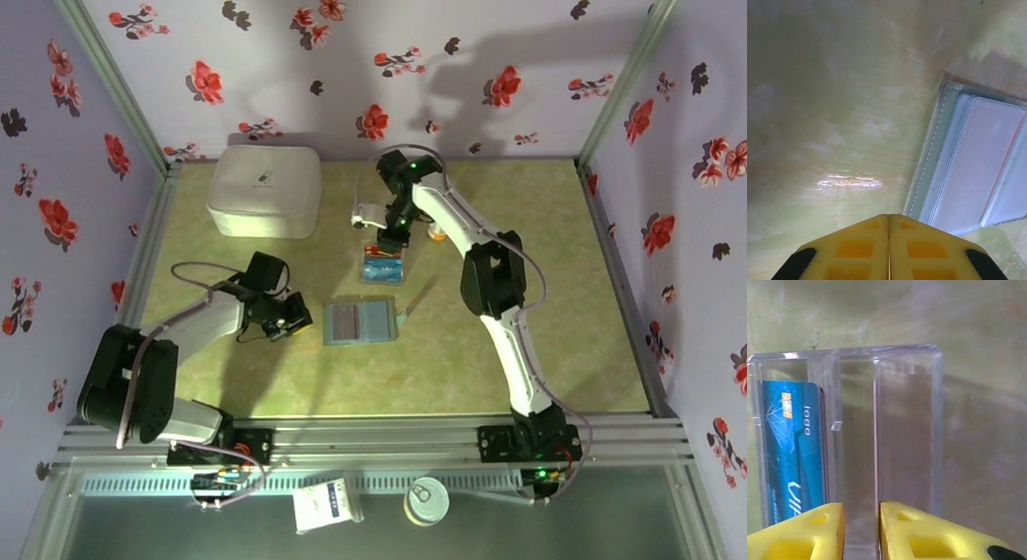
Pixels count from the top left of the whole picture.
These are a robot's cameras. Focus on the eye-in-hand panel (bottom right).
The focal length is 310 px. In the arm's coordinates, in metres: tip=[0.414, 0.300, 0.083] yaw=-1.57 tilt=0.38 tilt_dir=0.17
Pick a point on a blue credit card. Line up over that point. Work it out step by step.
Blue credit card: pixel (789, 447)
Where the gripper would land: (869, 460)
Gap right in the picture ≈ -0.030 m
Gap up in the picture ≈ 0.015 m
Picture right, in the arm's axes = (cos(yaw), sin(yaw)) = (cos(-1.57), sin(-1.57)) = (0.001, -1.000)
Picture up, in the arm's axes = (-sin(yaw), cos(yaw)) = (1.000, 0.001)
Move = gap right · picture right + gap up · picture up = -0.030 · (0.001, -1.000) + 0.015 · (1.000, 0.001) = (0.015, 0.030) m
Target = tip + move = (0.414, 0.300) + (0.015, 0.030) = (0.429, 0.330) m
Length of the move = √(0.015² + 0.030²) = 0.034 m
Already lined up (within 0.02 m)? 0.034 ≥ 0.02, so no
